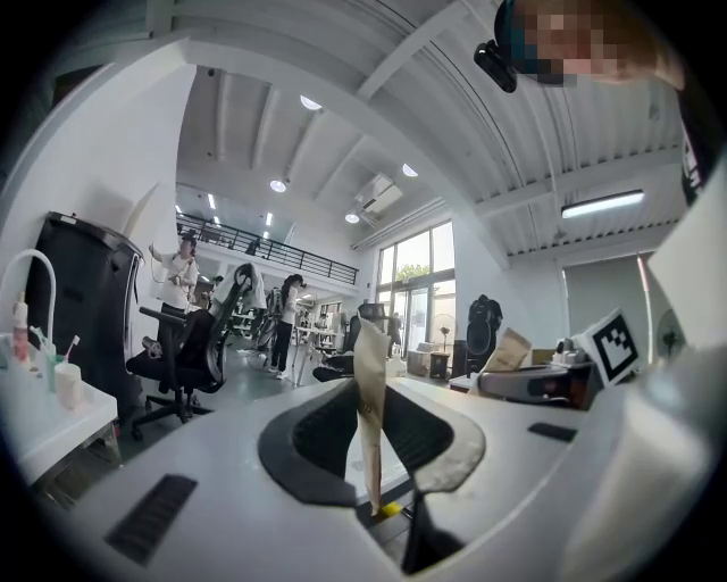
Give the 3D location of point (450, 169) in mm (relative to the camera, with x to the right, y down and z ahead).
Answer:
(874, -1252, 1436)

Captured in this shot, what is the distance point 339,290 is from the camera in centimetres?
626.7

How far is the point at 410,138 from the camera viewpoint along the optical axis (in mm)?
1104

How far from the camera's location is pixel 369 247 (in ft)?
21.859

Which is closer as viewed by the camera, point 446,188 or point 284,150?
point 446,188

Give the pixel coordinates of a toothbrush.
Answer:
(72, 344)

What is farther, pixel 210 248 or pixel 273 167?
pixel 273 167

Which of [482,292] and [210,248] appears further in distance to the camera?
[210,248]

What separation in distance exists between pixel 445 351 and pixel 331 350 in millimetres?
3241

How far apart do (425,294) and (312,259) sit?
13.101ft

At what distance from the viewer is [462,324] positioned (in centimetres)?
356.9

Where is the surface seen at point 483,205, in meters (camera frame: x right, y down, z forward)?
(1.527, -1.120, 1.822)

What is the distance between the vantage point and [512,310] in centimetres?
279.4

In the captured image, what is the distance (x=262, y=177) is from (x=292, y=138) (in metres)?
1.912

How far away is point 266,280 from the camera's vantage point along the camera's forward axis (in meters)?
5.198

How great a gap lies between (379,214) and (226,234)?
5.497 m

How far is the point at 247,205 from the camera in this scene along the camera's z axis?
5.012 metres

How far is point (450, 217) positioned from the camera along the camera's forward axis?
4.496m
